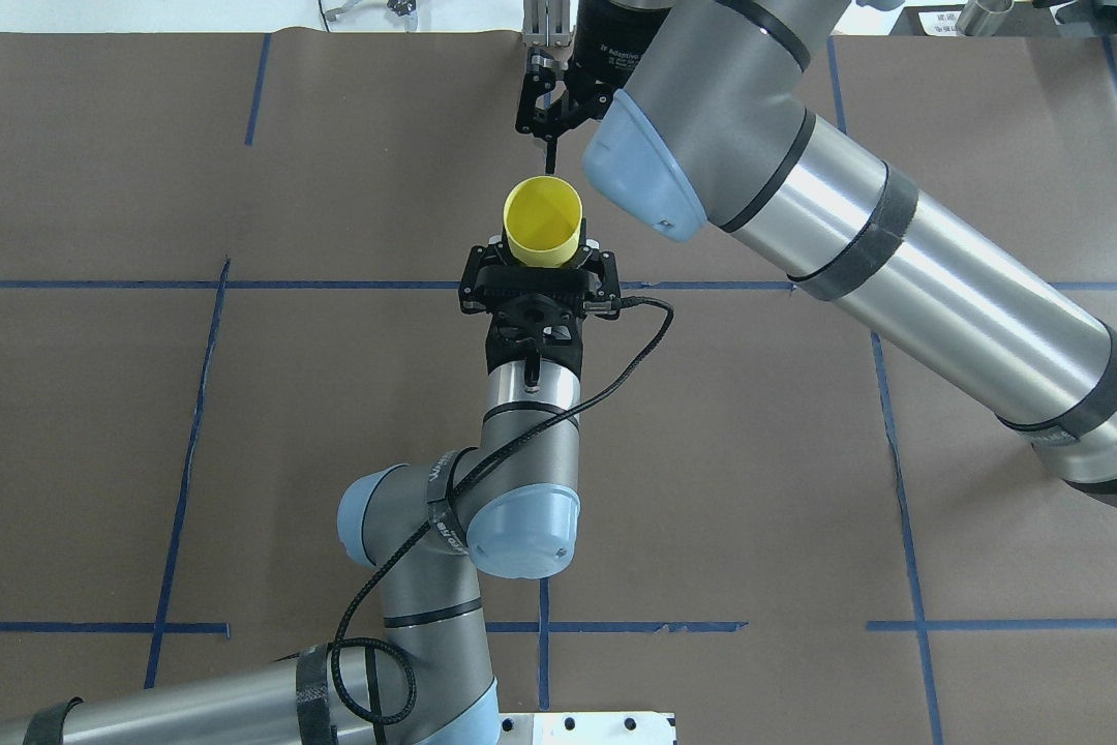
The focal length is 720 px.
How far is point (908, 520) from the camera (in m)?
0.797
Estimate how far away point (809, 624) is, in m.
0.760
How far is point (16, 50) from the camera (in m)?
1.025
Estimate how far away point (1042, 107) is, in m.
0.995
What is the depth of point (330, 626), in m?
0.757
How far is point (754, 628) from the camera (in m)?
0.759
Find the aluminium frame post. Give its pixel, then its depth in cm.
(546, 23), 99.2 cm
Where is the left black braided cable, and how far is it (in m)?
(351, 596), 0.764 m
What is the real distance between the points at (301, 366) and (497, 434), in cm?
42.5
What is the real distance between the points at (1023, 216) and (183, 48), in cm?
116.8
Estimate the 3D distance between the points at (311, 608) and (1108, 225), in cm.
107.6
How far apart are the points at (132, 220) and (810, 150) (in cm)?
88.9
